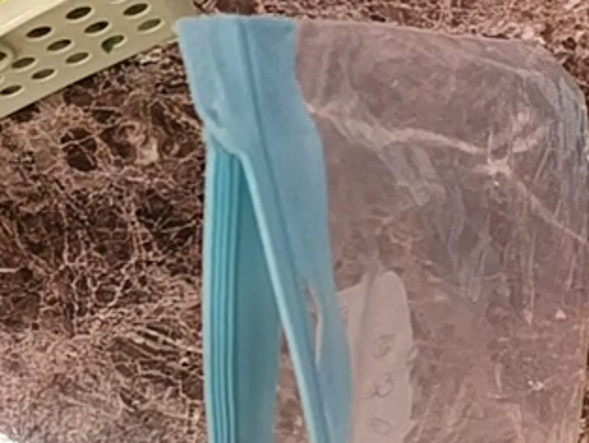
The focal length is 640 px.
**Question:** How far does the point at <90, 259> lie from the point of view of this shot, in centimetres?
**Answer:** 23.7 centimetres.

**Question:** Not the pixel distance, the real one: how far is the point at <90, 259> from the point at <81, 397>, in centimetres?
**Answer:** 5.3 centimetres.

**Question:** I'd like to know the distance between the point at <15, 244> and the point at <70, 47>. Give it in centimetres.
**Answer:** 8.8 centimetres.

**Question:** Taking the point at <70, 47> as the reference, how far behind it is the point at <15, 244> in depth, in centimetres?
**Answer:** 4.4 centimetres.

